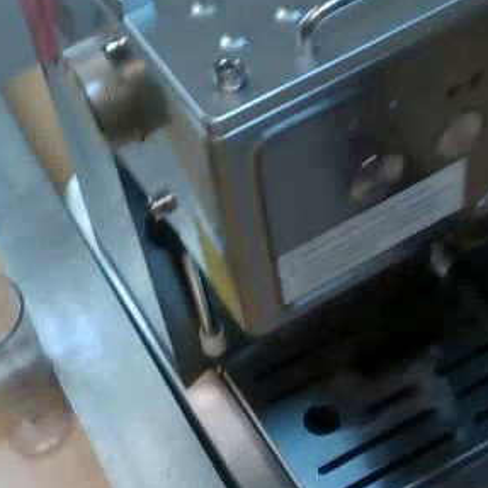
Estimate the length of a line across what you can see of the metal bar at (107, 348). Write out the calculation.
Physical size ≈ 5.0 cm
Endpoints: (58, 373), (139, 333)
Apparent size = √((139 − 58)² + (373 − 333)²) = 90 px
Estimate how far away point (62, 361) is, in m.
0.570
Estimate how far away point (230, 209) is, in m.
0.296
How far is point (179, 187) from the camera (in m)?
0.339
